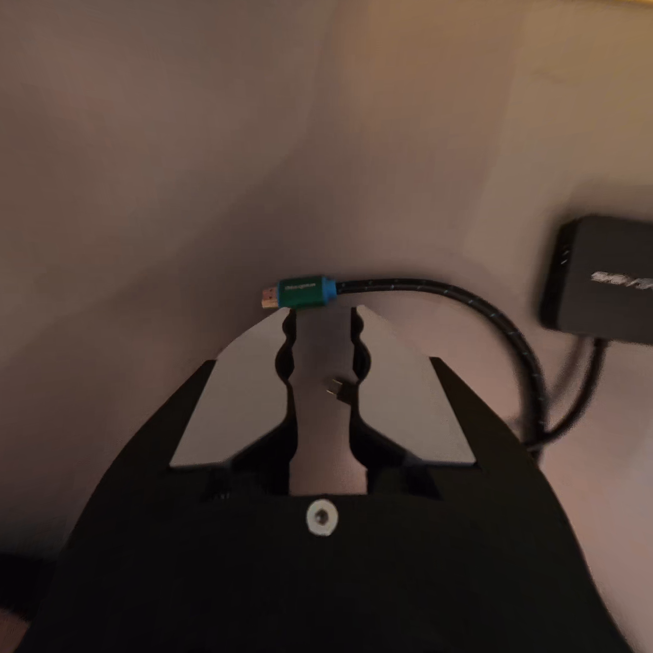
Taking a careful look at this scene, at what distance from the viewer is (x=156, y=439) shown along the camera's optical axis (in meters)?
0.068

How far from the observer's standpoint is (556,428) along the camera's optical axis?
0.496ft

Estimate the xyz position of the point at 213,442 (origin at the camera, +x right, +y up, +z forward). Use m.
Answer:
(-0.028, -0.029, 0.068)

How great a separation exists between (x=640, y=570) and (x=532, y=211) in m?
0.230

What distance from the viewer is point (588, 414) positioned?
161 mm

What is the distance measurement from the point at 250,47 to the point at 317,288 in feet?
0.448

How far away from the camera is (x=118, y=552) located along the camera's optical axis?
4.9 centimetres

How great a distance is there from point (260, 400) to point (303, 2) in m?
0.205

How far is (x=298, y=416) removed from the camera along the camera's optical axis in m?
0.169

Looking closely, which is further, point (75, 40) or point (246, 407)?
point (75, 40)

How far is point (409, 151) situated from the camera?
15.1 cm

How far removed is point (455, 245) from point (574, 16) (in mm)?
126

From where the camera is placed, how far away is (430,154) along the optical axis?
150 millimetres

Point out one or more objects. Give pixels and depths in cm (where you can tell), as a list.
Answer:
- grey table [177,159]: 15.7 cm
- black braided cable [495,318]
- black switch [600,279]: 14.0 cm
- green HDMI plug [304,293]: 14.8 cm
- small black plug [341,390]: 16.4 cm

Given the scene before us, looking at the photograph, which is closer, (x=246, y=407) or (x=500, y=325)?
(x=246, y=407)

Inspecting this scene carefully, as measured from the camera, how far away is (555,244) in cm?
15.2

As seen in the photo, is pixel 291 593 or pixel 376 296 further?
pixel 376 296

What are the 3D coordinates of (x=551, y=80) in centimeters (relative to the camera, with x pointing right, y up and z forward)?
(11.8, 12.9, 14.4)
